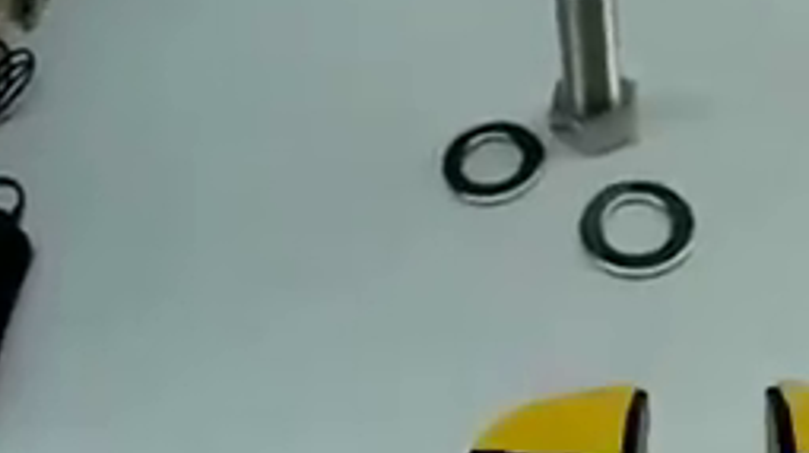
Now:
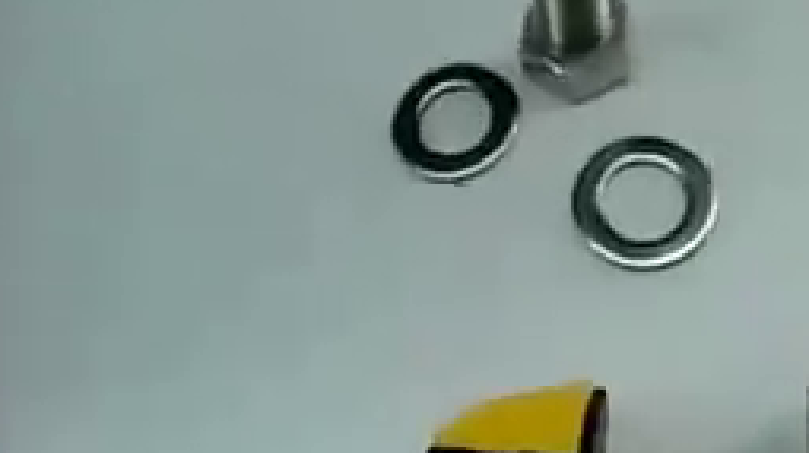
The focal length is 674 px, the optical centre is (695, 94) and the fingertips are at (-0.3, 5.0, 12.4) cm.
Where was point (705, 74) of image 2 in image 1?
[699, 137]
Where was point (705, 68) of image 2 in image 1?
[699, 133]
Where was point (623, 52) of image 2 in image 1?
[631, 118]
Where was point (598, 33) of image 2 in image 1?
[609, 99]
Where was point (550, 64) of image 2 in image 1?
[572, 123]
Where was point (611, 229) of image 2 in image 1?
[609, 248]
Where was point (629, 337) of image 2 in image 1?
[618, 330]
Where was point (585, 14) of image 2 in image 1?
[599, 80]
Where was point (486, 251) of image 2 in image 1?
[508, 262]
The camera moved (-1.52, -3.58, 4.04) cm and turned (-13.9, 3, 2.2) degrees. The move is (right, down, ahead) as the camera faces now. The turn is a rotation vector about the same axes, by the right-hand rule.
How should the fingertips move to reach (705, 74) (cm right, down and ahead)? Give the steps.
Match in image 1: (699, 137)
Lens distortion: small
Corrected for the turn = (699, 137) rotated by (13.9, -3, -2.2) degrees = (662, -27)
Parallax in y = -27 - 74 = -101 px
Pixels from centre = -27 - 94 = -121 px
Depth = (focal length * move down - pixels from centre * move ahead) / parallax = (674 * (-3.58) - (-121) * 4.04) / (-101) = (-2412.92 - (-488.84)) / (-101) = -1924.08 / (-101) = 19.1 cm
Right of the camera = (x - centre x) * depth / focal length = (705 - 695) * 19.1 / 674 = 0.3 cm
Down from the camera = (y - centre y) * depth / focal length = (74 - 94) * 19.1 / 674 = -0.6 cm
From the fingertips = (right, down, depth) - fingertips = (0.3, -0.6, 19.1) - (-0.3, 5.0, 12.4) = (0.6, -5.6, 6.7) cm
Between the fingers? no
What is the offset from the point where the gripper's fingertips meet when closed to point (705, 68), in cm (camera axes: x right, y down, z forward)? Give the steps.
Match in image 1: (699, 133)
Lens distortion: small
Corrected for the turn = (699, 133) rotated by (13.9, -3, -2.2) degrees = (662, -32)
Parallax in y = -32 - 68 = -100 px
Pixels from centre = -32 - 94 = -126 px
Depth = (focal length * move down - pixels from centre * move ahead) / parallax = (674 * (-3.58) - (-126) * 4.04) / (-100) = (-2412.92 - (-509.04)) / (-100) = -1903.88 / (-100) = 19.0 cm
Right of the camera = (x - centre x) * depth / focal length = (705 - 695) * 19.0 / 674 = 0.3 cm
Down from the camera = (y - centre y) * depth / focal length = (68 - 94) * 19.0 / 674 = -0.7 cm
From the fingertips = (right, down, depth) - fingertips = (0.3, -0.7, 19.0) - (-0.3, 5.0, 12.4) = (0.6, -5.7, 6.6) cm
Between the fingers? no
